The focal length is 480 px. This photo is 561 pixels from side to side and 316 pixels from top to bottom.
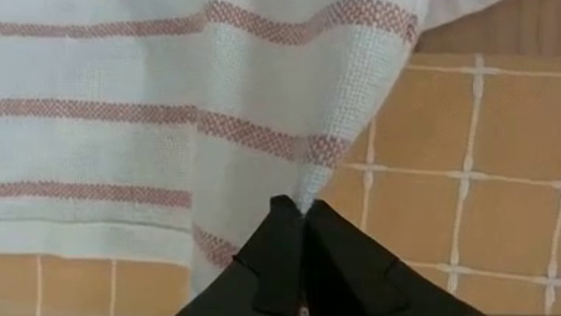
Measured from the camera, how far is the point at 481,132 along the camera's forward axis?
0.164 meters

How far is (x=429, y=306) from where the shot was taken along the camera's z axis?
0.062m

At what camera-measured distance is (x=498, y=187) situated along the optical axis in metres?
0.164

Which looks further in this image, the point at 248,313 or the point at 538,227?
the point at 538,227

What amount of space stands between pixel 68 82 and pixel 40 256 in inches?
2.75

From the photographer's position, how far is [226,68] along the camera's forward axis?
0.143 m

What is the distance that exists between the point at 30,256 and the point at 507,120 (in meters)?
0.184

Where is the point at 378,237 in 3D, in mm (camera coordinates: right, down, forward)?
(35, 29, 173)

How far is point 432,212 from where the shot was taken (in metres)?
0.169

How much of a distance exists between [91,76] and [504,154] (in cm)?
14.5

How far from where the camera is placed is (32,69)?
16.6cm

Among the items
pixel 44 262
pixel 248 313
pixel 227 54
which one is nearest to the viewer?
pixel 248 313

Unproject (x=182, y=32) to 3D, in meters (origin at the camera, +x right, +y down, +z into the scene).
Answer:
(-0.032, -0.041, 0.152)

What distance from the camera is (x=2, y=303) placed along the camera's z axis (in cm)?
18.9

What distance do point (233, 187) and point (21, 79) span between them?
91 millimetres

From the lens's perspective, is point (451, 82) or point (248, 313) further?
point (451, 82)

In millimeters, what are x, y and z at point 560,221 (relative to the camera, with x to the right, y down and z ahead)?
(93, 21, 161)

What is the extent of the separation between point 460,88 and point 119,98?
119mm

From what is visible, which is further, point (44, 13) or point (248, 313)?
point (44, 13)

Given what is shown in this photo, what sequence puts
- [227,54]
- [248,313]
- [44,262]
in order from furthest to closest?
[44,262]
[227,54]
[248,313]

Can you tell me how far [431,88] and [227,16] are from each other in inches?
2.95

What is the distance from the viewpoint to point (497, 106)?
6.46 inches

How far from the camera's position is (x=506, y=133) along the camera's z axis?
163mm
